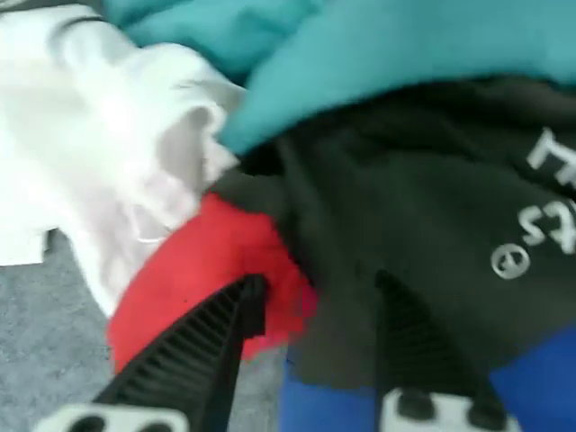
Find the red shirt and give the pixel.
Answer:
[197, 270]

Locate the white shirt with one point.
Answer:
[117, 163]

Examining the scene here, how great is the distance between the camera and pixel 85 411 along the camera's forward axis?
7.4cm

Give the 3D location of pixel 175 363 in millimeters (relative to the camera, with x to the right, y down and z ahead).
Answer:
(-25, 32, 90)

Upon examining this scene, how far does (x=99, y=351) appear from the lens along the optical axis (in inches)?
8.87

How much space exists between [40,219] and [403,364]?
176mm

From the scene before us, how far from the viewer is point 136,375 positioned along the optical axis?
8.6 cm

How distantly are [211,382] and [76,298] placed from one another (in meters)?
0.168

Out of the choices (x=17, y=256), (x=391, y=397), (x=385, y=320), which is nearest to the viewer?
(x=391, y=397)

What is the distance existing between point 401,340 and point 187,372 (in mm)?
50

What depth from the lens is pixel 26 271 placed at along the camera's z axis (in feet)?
0.717

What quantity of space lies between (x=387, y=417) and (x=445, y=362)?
23 mm

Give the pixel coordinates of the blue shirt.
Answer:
(531, 387)

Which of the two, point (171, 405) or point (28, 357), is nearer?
point (171, 405)

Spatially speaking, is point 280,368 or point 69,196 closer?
point 69,196

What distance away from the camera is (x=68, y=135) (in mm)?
179

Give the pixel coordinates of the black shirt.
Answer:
(423, 225)

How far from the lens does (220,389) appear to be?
0.302 feet

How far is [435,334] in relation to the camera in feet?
0.321

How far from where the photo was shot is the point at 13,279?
220mm

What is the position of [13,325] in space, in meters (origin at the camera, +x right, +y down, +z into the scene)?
(-0.150, 0.060, 0.223)
